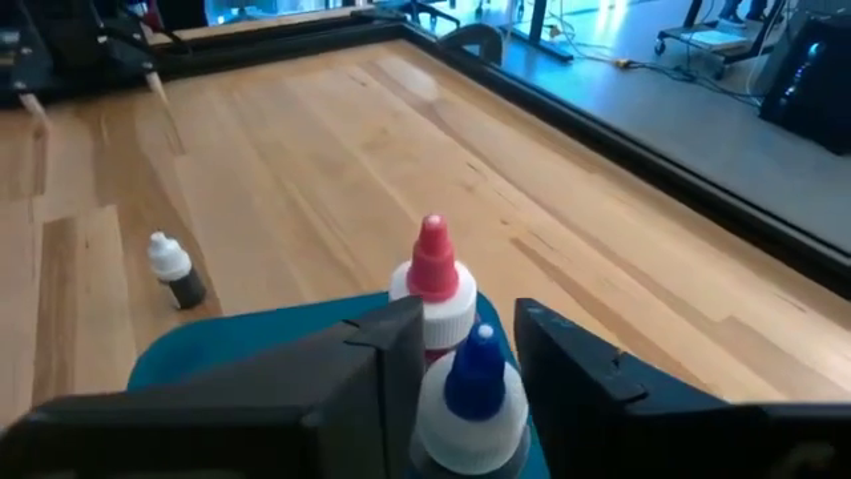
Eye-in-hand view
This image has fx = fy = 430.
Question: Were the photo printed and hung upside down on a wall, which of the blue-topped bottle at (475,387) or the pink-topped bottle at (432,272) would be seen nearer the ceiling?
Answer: The blue-topped bottle.

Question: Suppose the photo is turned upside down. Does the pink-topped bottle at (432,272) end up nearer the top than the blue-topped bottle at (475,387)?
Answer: No.

